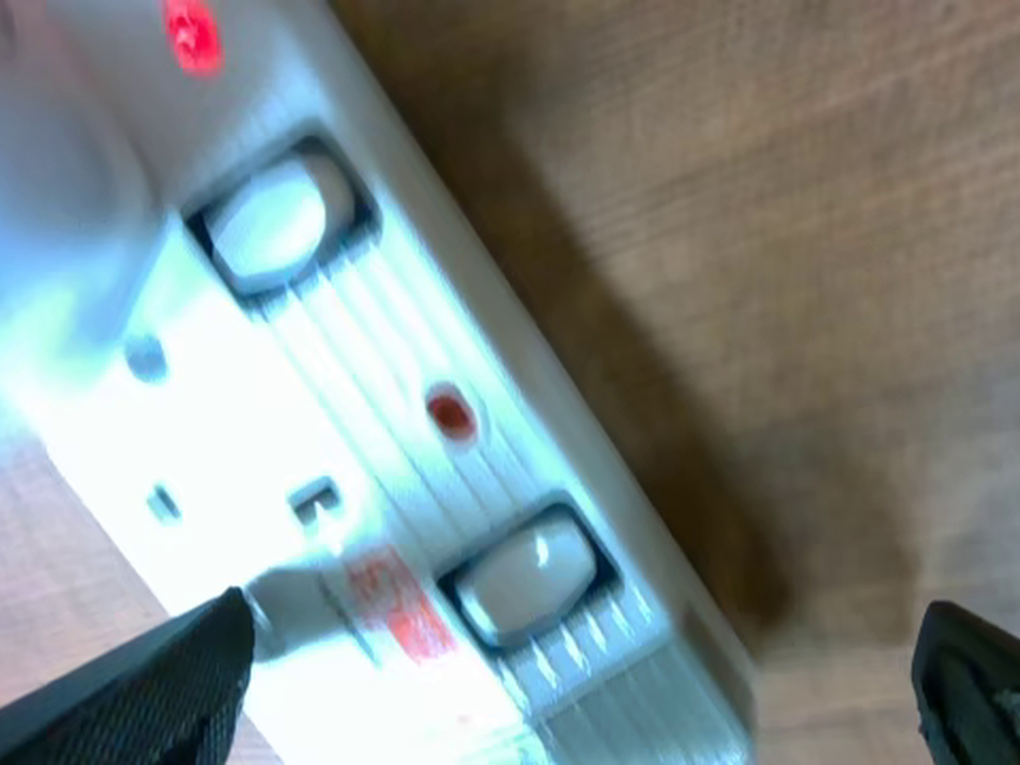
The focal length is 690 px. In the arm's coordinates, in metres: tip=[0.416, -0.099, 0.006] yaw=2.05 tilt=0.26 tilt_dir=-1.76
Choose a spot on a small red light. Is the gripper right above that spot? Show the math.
Small red light: pixel (200, 32)
Where the gripper would land: (582, 633)
Error right in the picture ≈ -0.043 m
Error up in the picture ≈ 0.076 m
Picture right, in the arm's axes = (cos(yaw), sin(yaw)) = (cos(2.05), sin(2.05)) = (-0.461, 0.887)
Picture up, in the arm's axes = (-sin(yaw), cos(yaw)) = (-0.887, -0.461)
Move = error right · picture right + error up · picture up = -0.043 · (-0.461, 0.887) + 0.076 · (-0.887, -0.461) = (-0.048, -0.073) m
Target = tip + move = (0.416, -0.099) + (-0.048, -0.073) = (0.368, -0.172) m
Length of the move = √((-0.048)² + (-0.073)²) = 0.087 m
Lined up (within 0.02 m)? 0.087 ≥ 0.02, so no
